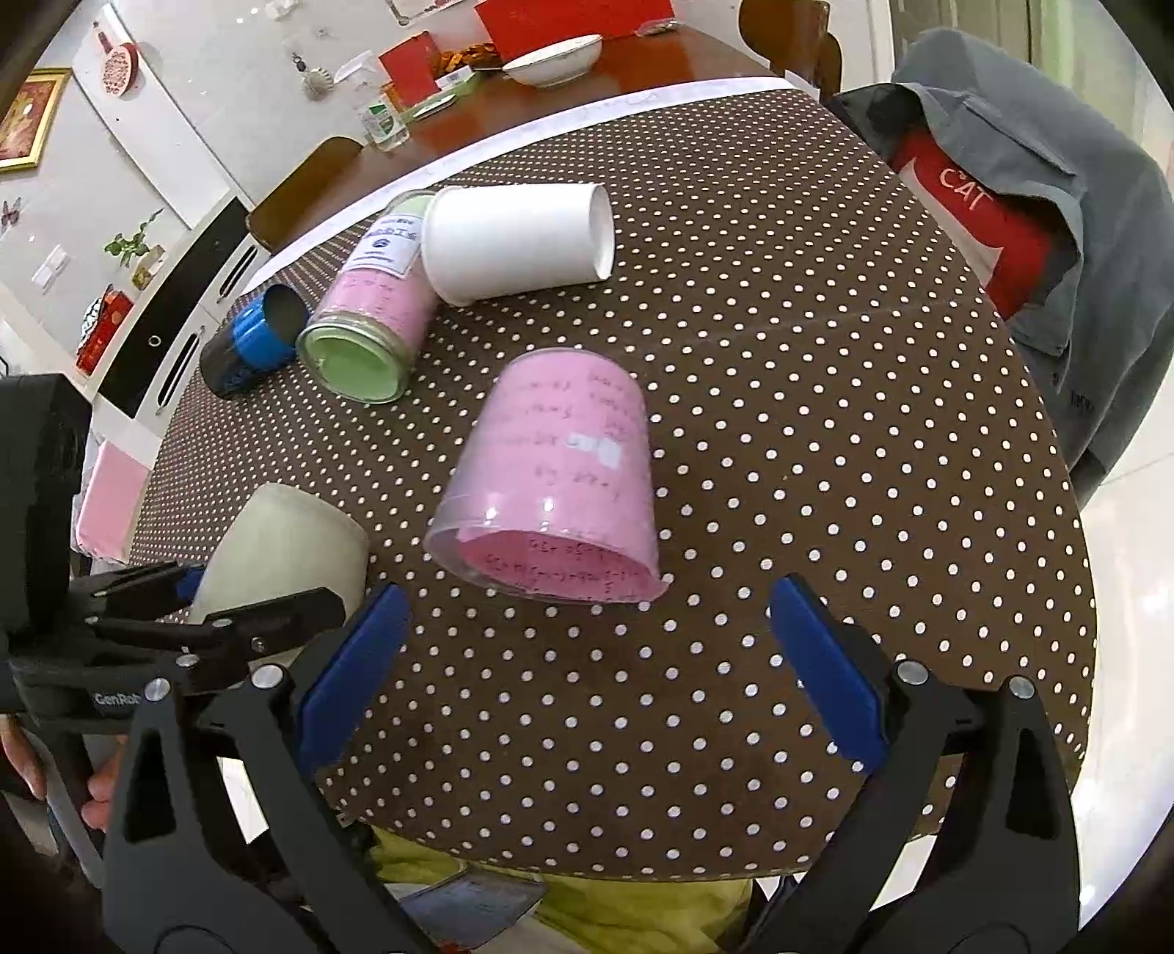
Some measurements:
By the rule that equal-sized things look smaller with distance, which of two equal-sized objects at these positions would seem largest, the pink cup seen at x=548, y=498 or the white cup seen at x=495, y=240? Answer: the pink cup
Suppose a cable pulls the white cup seen at x=495, y=240 and the pink cup seen at x=548, y=498 toward the lens at the same speed. Does the white cup seen at x=495, y=240 arrive first? Answer: no
If the photo is revealed on screen with a downward wipe, which of the pink cup seen at x=548, y=498 or the white cup seen at x=495, y=240 shows up first? Answer: the white cup
